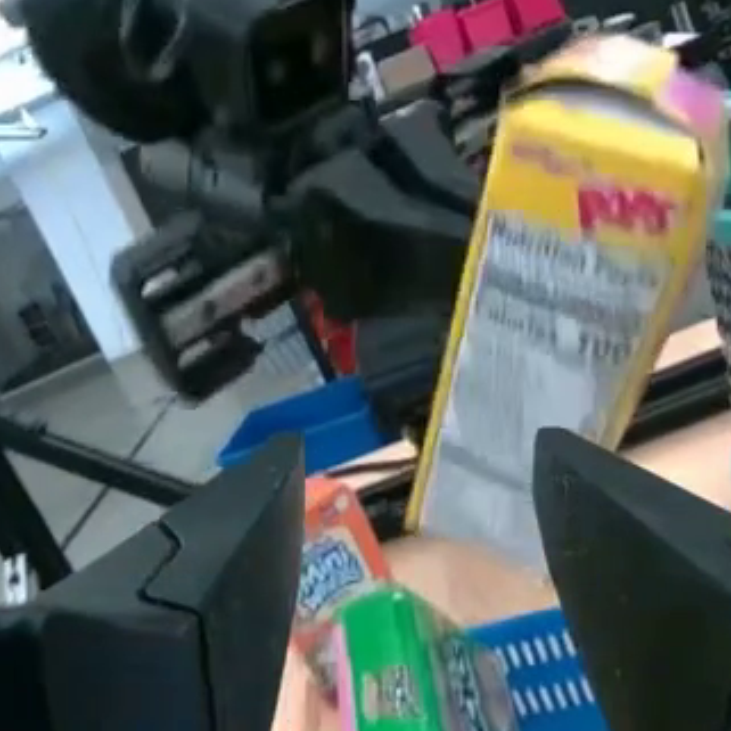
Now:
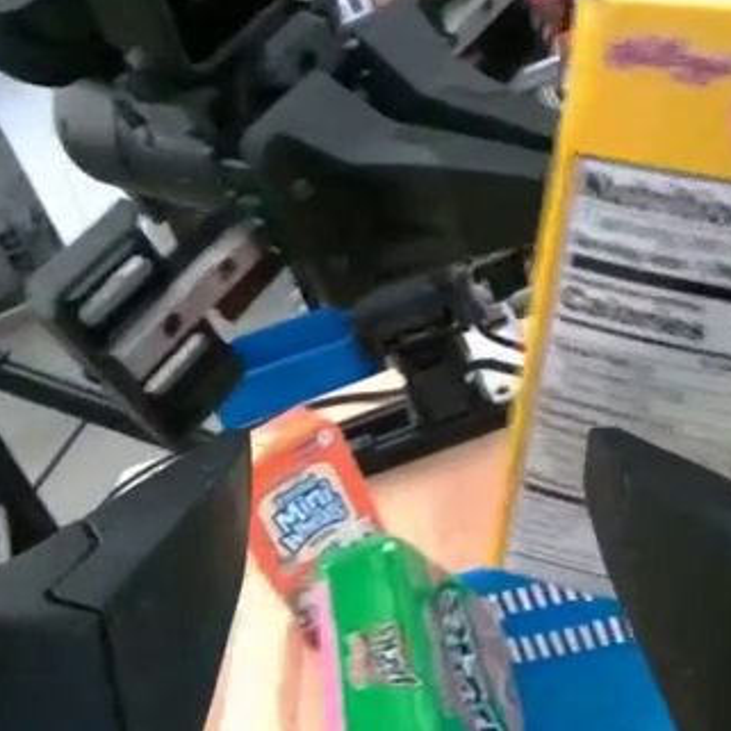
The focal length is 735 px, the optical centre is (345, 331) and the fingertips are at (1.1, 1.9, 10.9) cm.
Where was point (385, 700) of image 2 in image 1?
out of view
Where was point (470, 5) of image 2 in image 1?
[477, 126]
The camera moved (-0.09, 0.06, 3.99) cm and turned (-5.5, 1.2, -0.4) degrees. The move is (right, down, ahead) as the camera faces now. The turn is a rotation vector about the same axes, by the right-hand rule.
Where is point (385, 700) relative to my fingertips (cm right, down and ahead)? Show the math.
Same point in image 1: out of view, so can't triangulate
Estimated depth ≈ 22.5 cm
Right of the camera = (x − centre x) × depth / focal length = (385 − 345) × 22.5 / 735 = 1.2 cm
Down from the camera = (y − centre y) × depth / focal length = (700 − 331) × 22.5 / 735 = 11.3 cm
From the fingertips = (right, down, depth) − fingertips = (1.2, 11.3, 22.5) − (1.1, 1.9, 10.9) = (0.1, 9.4, 11.6) cm
Between the fingers? no
